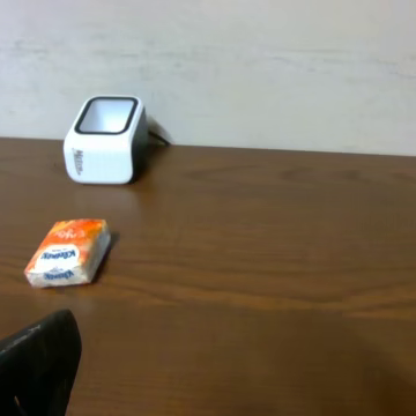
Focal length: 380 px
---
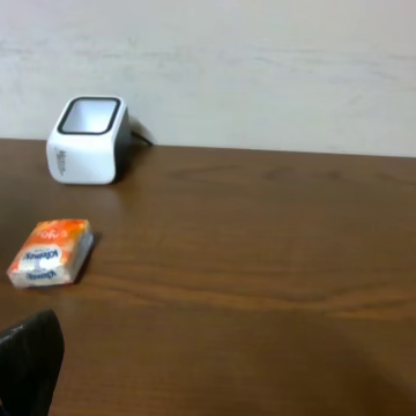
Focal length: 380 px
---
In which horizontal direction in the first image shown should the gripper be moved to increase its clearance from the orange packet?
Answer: right
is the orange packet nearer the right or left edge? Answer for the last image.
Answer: left
